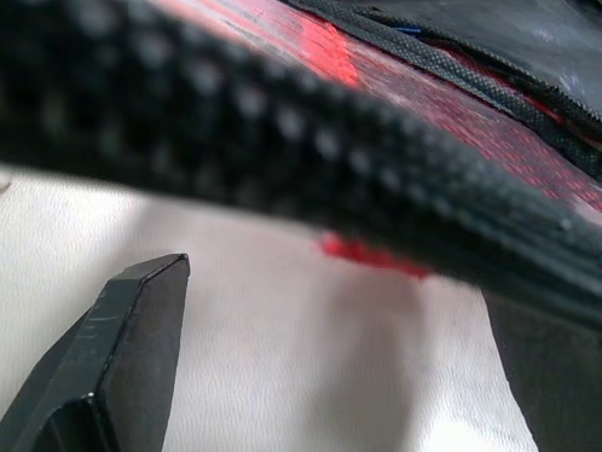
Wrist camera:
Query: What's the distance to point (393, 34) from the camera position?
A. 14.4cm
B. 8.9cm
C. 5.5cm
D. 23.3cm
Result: A. 14.4cm
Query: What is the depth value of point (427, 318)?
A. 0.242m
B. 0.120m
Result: B. 0.120m
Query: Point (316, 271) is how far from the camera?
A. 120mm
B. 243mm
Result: A. 120mm
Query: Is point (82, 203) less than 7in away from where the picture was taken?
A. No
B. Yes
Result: B. Yes
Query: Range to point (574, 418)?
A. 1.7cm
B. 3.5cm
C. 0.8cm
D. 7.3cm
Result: D. 7.3cm
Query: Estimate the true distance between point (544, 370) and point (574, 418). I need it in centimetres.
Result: 0.9cm.
